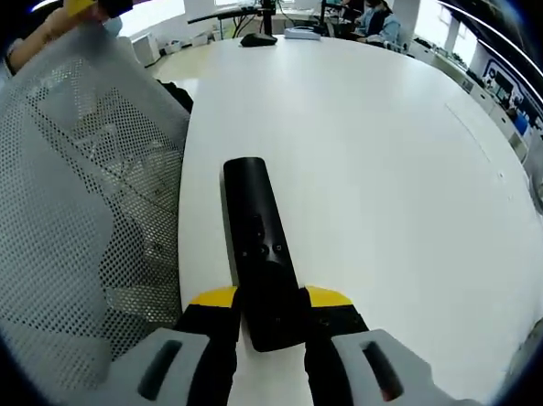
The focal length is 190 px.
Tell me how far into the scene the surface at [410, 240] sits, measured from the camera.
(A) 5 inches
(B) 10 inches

(A)

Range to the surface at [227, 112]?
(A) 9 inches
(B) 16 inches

(A)

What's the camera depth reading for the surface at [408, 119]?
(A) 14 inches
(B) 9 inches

(B)

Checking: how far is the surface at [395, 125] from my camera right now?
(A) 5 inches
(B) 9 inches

(B)

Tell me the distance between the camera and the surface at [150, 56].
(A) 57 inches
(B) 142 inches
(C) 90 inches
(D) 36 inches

(C)

